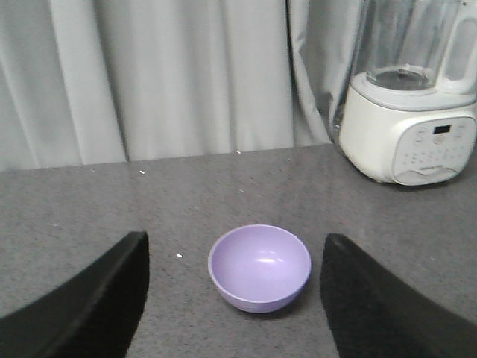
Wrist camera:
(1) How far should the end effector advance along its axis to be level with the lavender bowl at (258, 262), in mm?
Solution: 347 mm
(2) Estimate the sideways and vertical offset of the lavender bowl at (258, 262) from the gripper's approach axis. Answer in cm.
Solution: right by 3.5 cm, down by 25.2 cm
